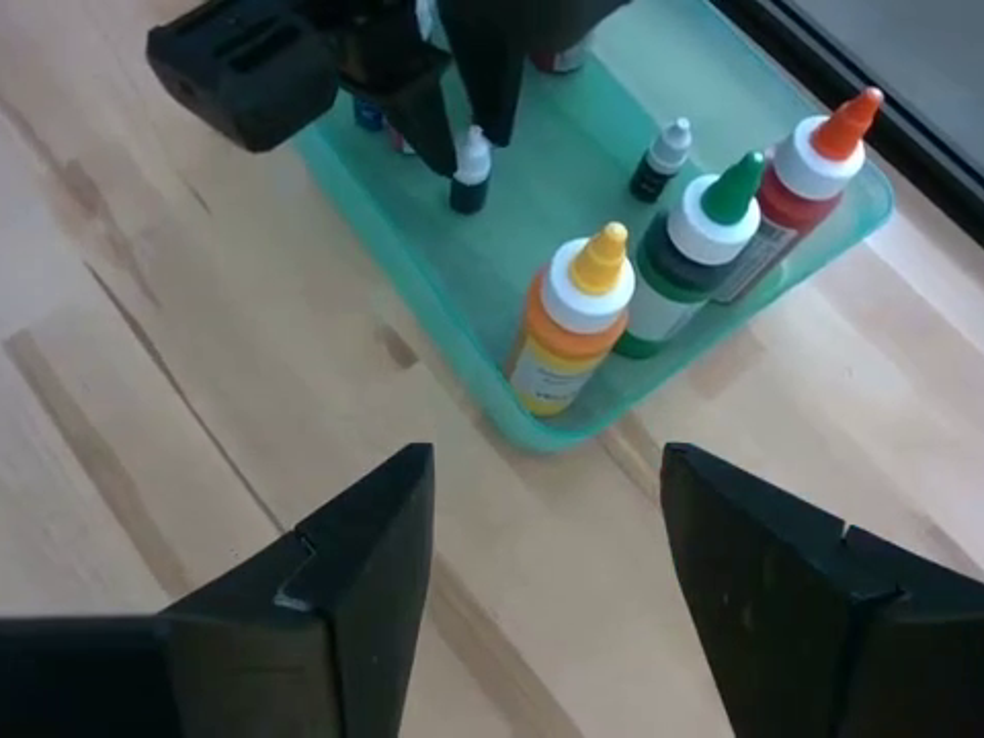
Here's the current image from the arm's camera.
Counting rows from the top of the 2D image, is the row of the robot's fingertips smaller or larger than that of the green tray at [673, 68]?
larger
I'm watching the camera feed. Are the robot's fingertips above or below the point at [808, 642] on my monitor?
above
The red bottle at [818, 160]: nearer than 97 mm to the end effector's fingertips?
no
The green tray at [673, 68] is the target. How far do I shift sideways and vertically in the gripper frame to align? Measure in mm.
83 mm to the right, 82 mm up
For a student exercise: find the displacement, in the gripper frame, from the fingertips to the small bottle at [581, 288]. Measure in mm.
12 mm to the right, 10 mm up, 93 mm forward
